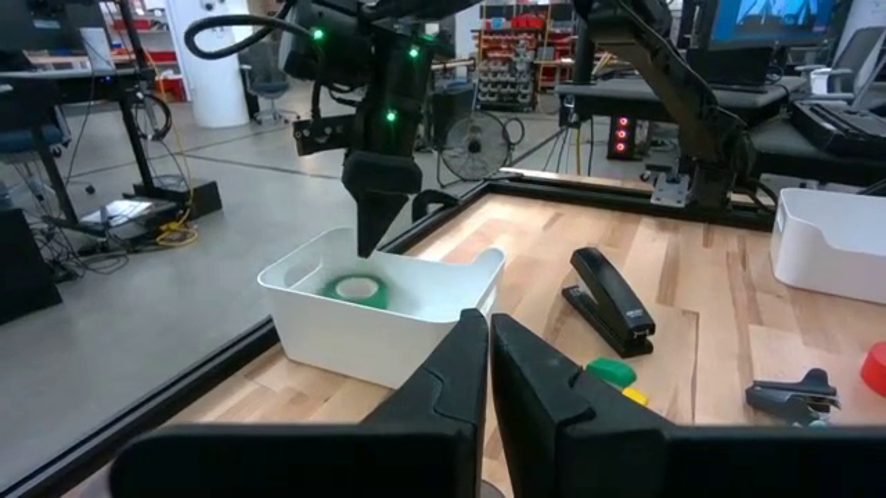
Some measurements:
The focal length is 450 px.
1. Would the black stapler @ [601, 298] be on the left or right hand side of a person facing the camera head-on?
left
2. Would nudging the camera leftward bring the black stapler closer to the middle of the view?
no
